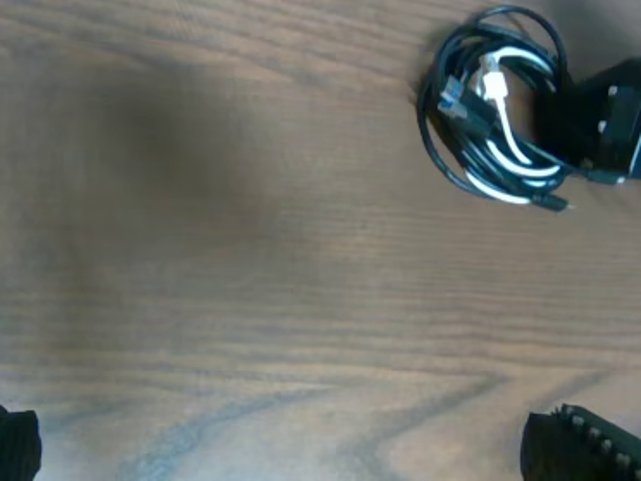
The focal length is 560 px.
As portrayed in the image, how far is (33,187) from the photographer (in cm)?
27.4

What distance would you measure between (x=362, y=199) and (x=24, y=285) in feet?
0.625

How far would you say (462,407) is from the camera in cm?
32.8

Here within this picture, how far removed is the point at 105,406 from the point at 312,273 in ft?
0.419

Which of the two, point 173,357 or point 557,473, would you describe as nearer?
point 557,473

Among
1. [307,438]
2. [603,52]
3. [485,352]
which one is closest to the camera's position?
[307,438]

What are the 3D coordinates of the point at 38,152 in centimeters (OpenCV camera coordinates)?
(-14.6, -4.5, 27.9)

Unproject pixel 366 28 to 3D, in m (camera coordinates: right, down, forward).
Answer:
(0.029, -0.140, 0.372)

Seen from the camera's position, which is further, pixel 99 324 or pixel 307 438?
pixel 307 438

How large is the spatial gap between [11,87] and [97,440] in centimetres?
18.5

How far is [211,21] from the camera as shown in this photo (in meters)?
0.332

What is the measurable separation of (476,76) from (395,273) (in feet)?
0.469

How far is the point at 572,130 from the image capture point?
1.189 ft

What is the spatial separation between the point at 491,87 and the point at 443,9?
0.081m

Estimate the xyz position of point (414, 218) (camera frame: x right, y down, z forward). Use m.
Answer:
(0.057, -0.014, 0.348)

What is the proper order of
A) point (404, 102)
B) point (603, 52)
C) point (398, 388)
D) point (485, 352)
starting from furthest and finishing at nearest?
point (603, 52) > point (404, 102) > point (485, 352) > point (398, 388)

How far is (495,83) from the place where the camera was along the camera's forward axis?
0.360m

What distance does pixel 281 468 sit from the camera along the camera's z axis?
11.18 inches

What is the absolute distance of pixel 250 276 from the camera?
0.303m

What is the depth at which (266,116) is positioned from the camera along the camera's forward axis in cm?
33.0

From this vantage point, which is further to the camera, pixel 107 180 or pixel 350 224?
pixel 350 224

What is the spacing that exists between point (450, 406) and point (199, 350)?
0.485ft

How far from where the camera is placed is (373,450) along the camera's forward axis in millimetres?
303
